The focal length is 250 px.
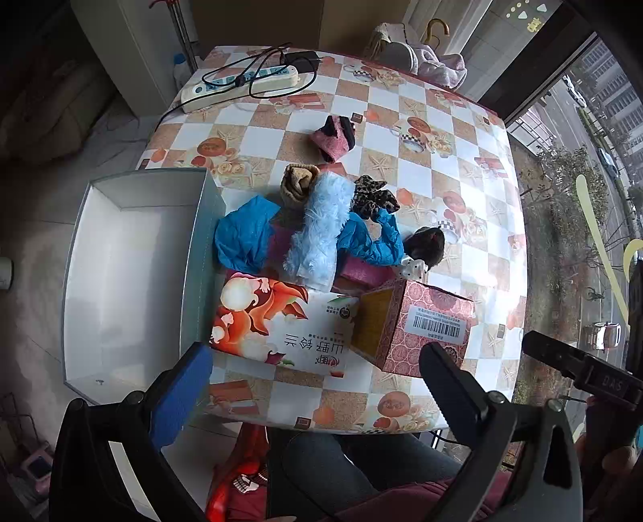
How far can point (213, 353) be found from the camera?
0.325m

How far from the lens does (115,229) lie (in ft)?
1.026

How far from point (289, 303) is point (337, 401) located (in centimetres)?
17.4

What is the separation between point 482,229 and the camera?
1.336 ft

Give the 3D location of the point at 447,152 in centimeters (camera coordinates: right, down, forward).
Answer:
(28.1, -25.8, 42.4)

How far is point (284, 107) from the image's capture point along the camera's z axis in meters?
0.397

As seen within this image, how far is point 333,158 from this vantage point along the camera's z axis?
14.27 inches

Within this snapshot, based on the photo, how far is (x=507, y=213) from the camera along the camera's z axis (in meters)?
0.421

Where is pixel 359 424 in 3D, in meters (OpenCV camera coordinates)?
(0.068, 0.234, 0.329)

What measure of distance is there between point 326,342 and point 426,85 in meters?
0.649

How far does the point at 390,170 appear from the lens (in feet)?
1.314

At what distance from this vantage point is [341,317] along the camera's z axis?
293 millimetres

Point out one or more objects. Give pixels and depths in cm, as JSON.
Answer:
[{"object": "white-and-orange printed box", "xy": [281, 321], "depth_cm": 28.2}, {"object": "pale blue fluffy roll", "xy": [320, 225], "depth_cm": 28.4}, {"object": "red patterned box", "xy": [418, 329], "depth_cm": 21.0}, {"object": "tan rolled sock", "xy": [298, 186], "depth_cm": 30.6}, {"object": "power strip", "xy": [243, 90], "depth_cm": 36.8}, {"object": "magenta cloth", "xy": [364, 273], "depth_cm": 32.0}]

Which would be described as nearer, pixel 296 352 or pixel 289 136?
pixel 296 352

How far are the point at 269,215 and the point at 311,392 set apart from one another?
254mm

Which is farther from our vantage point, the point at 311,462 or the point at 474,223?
the point at 474,223

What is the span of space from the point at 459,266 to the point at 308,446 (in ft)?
1.407

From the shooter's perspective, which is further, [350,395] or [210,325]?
[350,395]
